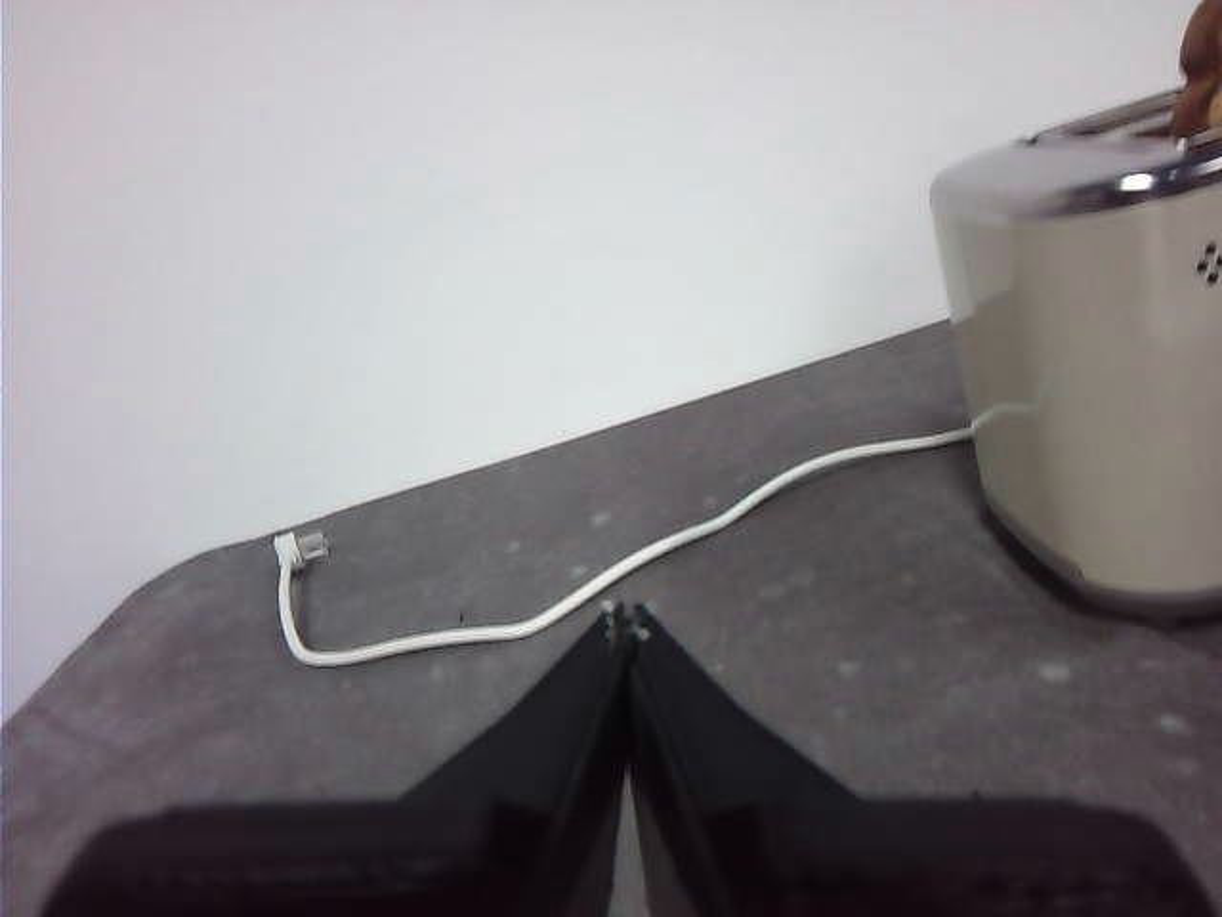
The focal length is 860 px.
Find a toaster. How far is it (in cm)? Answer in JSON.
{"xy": [1098, 365], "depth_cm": 30.0}
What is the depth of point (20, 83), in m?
0.618
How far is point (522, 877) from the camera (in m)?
0.065
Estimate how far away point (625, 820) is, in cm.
33.1
